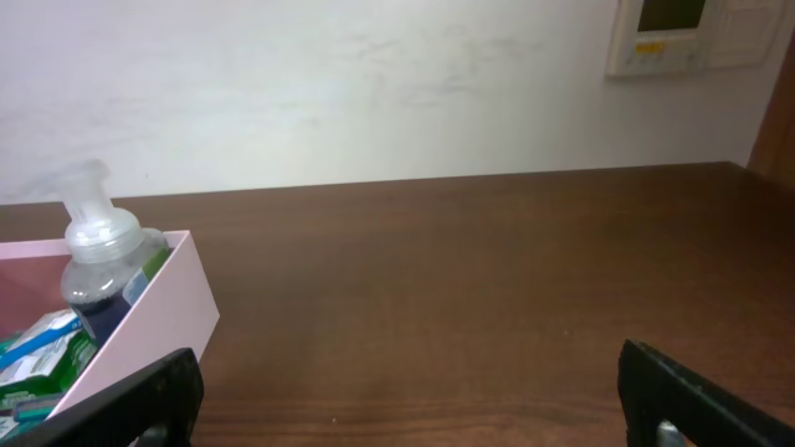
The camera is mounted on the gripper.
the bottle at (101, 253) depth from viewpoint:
25.9 centimetres
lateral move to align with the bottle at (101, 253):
left by 19.0 centimetres
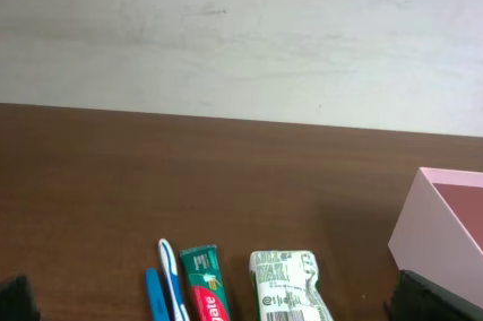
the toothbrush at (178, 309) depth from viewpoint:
27.8 centimetres
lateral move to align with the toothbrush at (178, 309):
left by 2.9 centimetres
